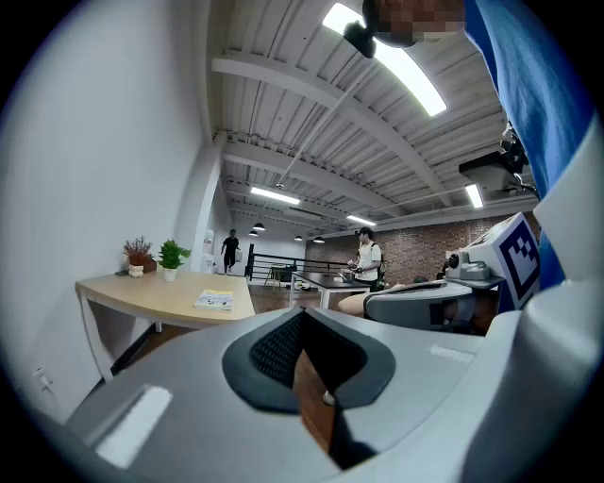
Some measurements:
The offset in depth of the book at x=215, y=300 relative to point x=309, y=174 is -6.8 feet.
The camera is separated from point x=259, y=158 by 7.8 feet.
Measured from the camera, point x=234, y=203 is 16.3 feet away.
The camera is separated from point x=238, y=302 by 2.4 feet.
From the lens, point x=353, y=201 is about 14.3 feet away.
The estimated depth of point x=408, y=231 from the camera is 13.7 feet.
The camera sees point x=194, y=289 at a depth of 2.5 feet.
